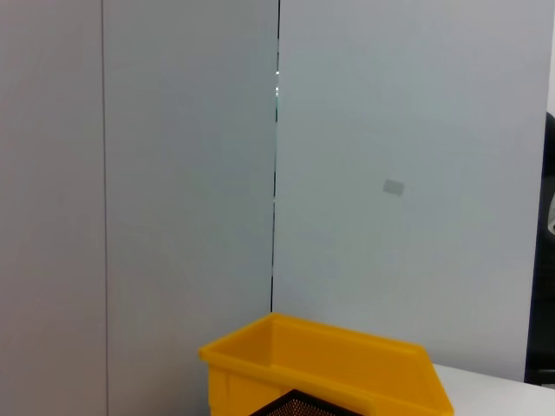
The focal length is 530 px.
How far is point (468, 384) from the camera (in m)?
0.740
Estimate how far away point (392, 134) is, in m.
0.832
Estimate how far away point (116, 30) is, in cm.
53.4
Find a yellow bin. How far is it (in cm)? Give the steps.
Location: (373, 376)
Edge pixels: (209, 364), (431, 364)
Size in the image = 431 - 209 = 222 px
Physical size ≈ 22.3 cm
Distance from the camera = focal length · physical size / size in the image = 530 · 22.3 / 222 = 53.2 cm
